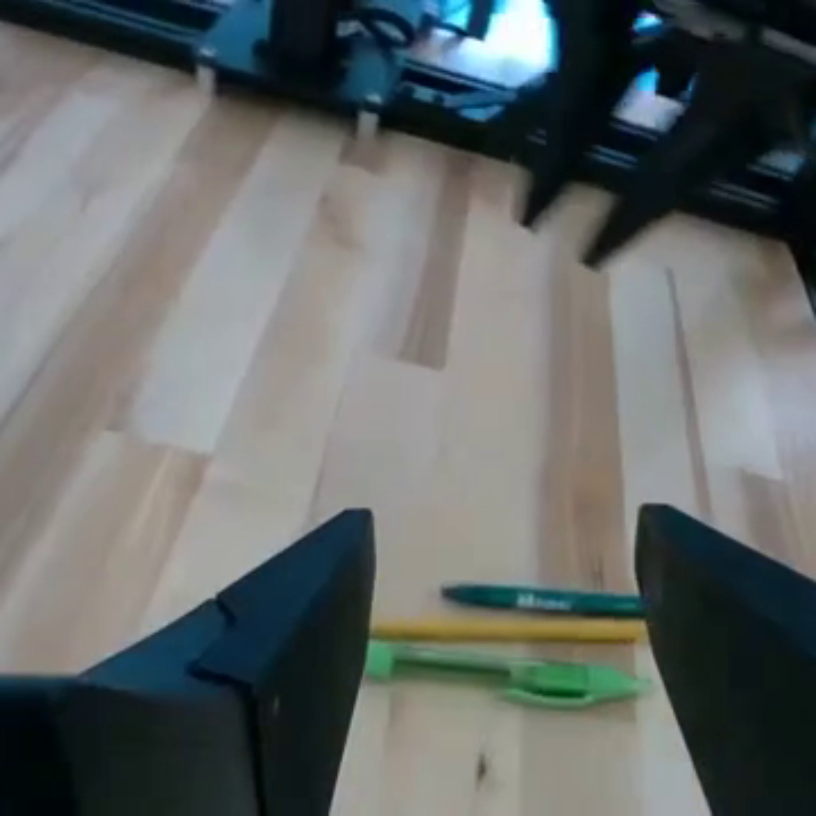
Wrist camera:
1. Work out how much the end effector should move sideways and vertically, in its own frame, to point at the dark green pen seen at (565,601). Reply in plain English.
Aligning the claw with the dark green pen seen at (565,601) in the gripper frame takes 37mm right and 110mm down.
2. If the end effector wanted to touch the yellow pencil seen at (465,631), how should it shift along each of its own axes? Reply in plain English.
In the tool frame, the offset from the fingertips to the yellow pencil seen at (465,631) is 2mm left, 111mm down and 130mm forward.
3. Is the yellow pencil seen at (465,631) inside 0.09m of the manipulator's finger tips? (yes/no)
no
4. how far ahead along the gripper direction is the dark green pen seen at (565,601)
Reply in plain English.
Moving straight along its axis, the tool tip reaches the level of the dark green pen seen at (565,601) after 147mm.
